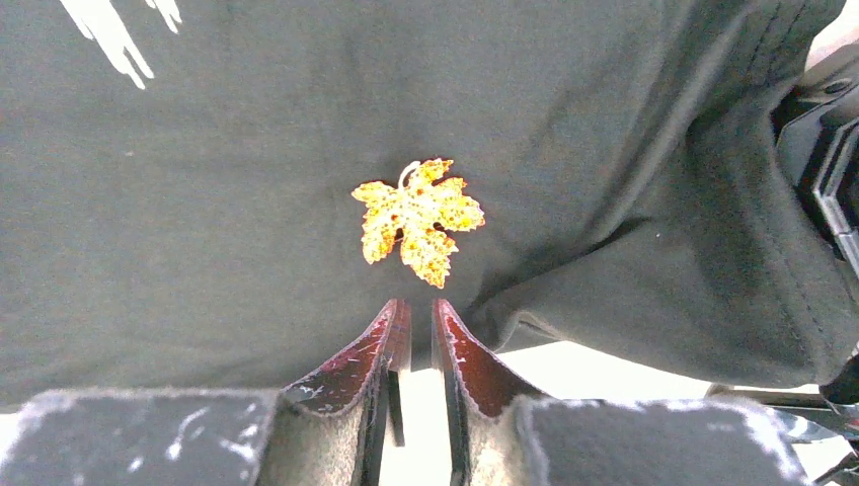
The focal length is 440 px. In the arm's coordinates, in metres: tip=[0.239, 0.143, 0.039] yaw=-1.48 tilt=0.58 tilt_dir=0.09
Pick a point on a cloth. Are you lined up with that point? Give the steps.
Cloth: at (188, 278)
Spot straight below the gripper: (419, 281)
Error right in the image ≈ -0.091 m
Error up in the image ≈ -0.001 m
Image right, in the arm's axes = (cos(yaw), sin(yaw)) = (cos(-1.48), sin(-1.48)) = (0.091, -0.996)
Image up, in the arm's axes = (-sin(yaw), cos(yaw)) = (0.996, 0.091)
Move = error right * image right + error up * image up = -0.091 * (0.091, -0.996) + (-0.001) * (0.996, 0.091) = (-0.009, 0.091) m
New position = tip + move = (0.239, 0.143) + (-0.009, 0.091) = (0.230, 0.234) m
Length of the move = sqrt((-0.009)^2 + 0.091^2) = 0.091 m
Lined up (within 0.02 m)? 0.091 >= 0.02, so no
